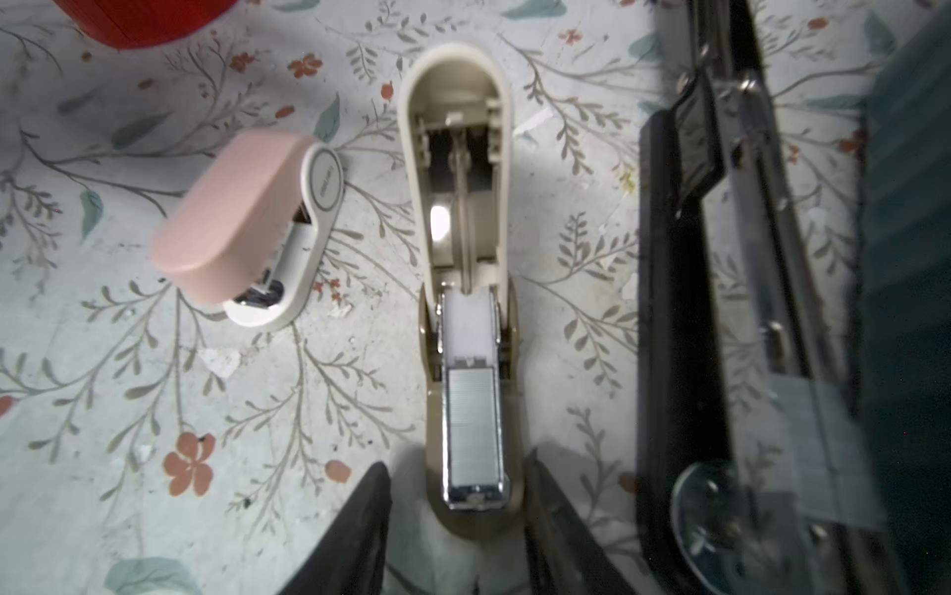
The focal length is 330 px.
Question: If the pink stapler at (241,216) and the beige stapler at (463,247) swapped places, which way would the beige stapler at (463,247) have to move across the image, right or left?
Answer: left

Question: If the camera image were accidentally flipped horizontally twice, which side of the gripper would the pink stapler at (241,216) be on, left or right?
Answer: left

